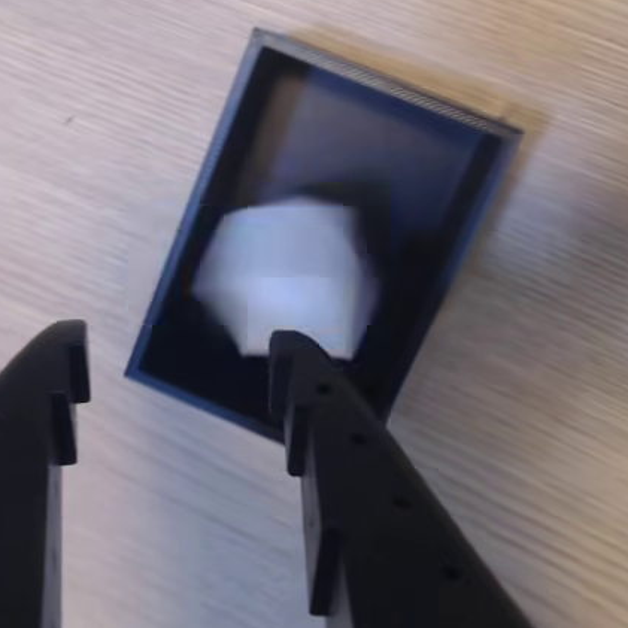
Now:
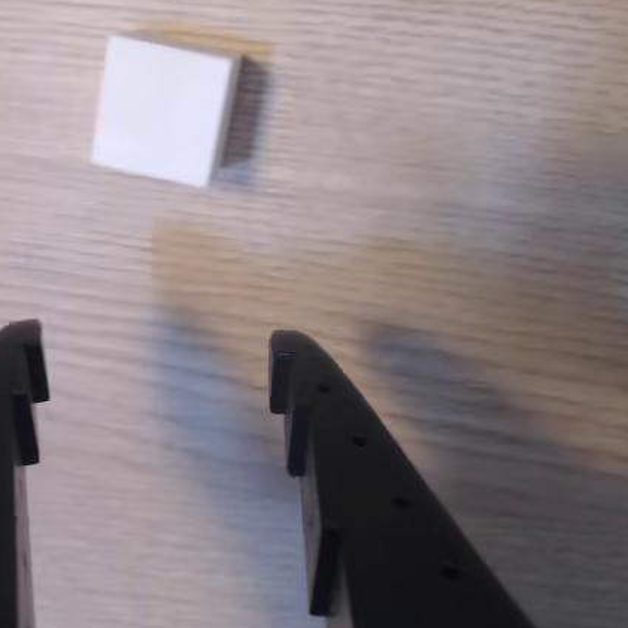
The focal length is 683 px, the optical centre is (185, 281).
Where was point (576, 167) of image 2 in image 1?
out of view
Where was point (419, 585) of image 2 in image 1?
on the gripper
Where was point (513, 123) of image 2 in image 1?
out of view
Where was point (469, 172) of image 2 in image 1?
out of view
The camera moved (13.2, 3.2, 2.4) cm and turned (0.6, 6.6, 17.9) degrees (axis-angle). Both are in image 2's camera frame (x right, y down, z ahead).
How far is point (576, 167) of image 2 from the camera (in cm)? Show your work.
Match in image 1: out of view, so can't triangulate
Depth by eye ≈ 13.5 cm
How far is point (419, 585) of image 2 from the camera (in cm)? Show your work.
Match in image 1: it moves with the camera, so can't triangulate
Depth by eye ≈ 6.7 cm
